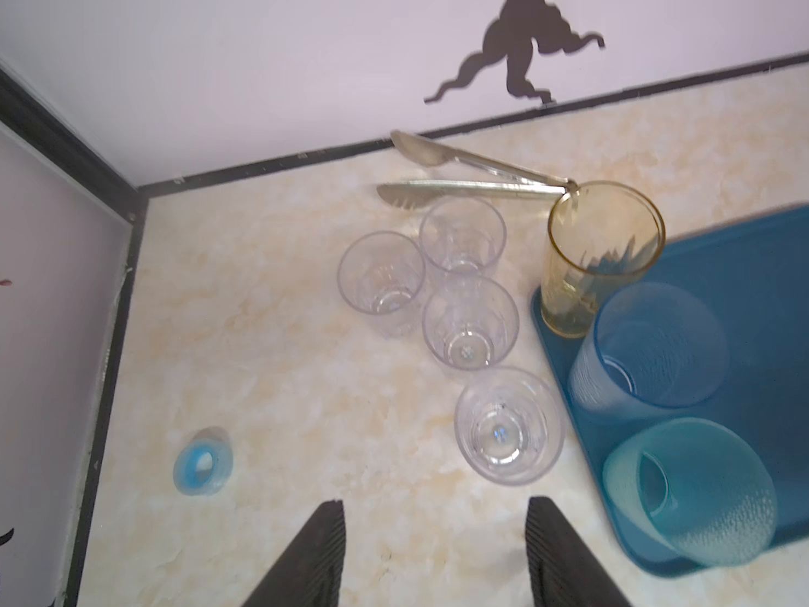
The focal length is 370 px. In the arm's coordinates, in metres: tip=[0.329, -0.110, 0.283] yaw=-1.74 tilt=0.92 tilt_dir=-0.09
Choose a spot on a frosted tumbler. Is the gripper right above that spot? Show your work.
Frosted tumbler: at (672, 498)
Going straight down, the gripper lands at: (458, 510)
Offset right in the picture ≈ 0.189 m
Offset up in the picture ≈ 0.007 m
Picture right, in the arm's axes = (cos(yaw), sin(yaw)) = (cos(-1.74), sin(-1.74)) = (-0.168, -0.986)
Picture up, in the arm's axes = (-sin(yaw), cos(yaw)) = (0.986, -0.168)
Move = offset right · picture right + offset up · picture up = 0.189 · (-0.168, -0.986) + 0.007 · (0.986, -0.168) = (-0.025, -0.188) m
Target = tip + move = (0.329, -0.110) + (-0.025, -0.188) = (0.304, -0.298) m
Length of the move = √((-0.025)² + (-0.188)²) = 0.190 m
Lined up (within 0.02 m)? 0.190 ≥ 0.02, so no
